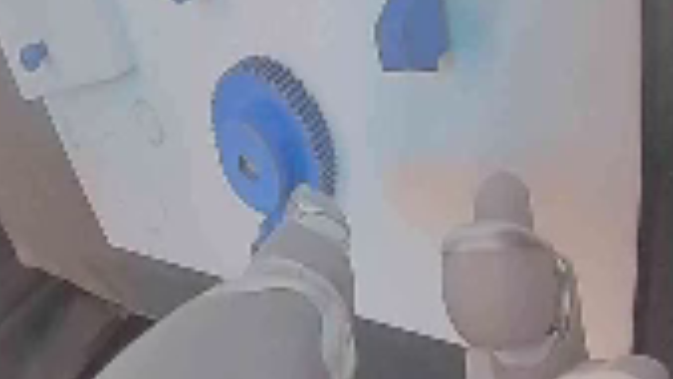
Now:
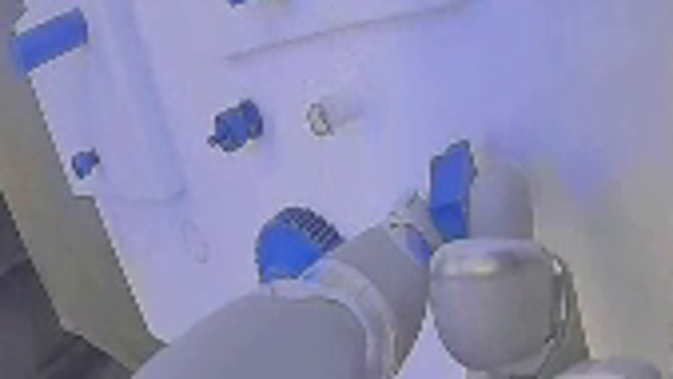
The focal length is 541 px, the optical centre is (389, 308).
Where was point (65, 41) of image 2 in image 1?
out of view
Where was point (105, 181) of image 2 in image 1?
[54, 74]
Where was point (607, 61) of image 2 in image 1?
out of view
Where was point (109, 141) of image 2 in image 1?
[57, 27]
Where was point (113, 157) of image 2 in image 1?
[62, 45]
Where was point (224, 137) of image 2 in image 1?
out of view
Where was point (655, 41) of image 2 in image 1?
out of view
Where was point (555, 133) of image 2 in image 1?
out of view
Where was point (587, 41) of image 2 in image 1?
out of view
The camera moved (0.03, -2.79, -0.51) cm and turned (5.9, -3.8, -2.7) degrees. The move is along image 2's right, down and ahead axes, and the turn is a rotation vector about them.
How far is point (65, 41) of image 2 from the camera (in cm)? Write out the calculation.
In image 1: out of view, so can't triangulate
Depth ≈ 22.3 cm
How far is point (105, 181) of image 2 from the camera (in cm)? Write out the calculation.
In image 1: (54, 74)
Lens distortion: too large to triangulate
Depth ≈ 29.7 cm
